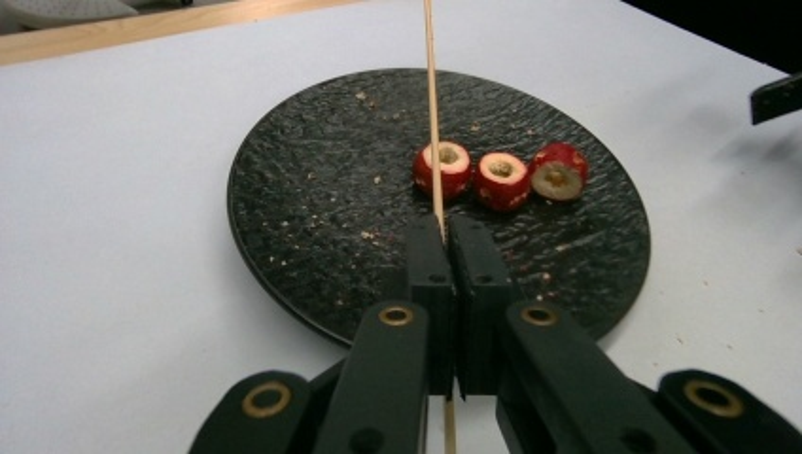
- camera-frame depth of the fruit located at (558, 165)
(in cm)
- 20.5 centimetres
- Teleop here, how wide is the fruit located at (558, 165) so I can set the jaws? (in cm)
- 2.8 centimetres
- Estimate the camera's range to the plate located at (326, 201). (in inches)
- 8.0 inches
